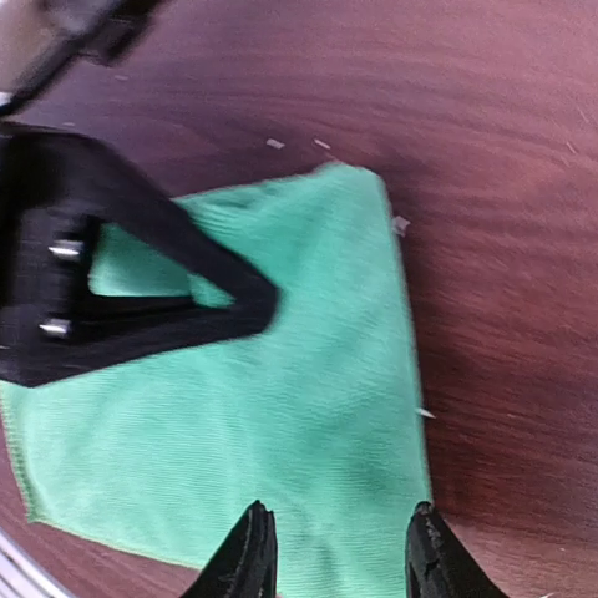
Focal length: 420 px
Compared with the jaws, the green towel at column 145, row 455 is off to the left.
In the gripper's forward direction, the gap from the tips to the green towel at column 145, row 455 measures 5.2 cm.
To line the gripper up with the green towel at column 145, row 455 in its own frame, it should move 7.9 cm to the left and 3.5 cm down.
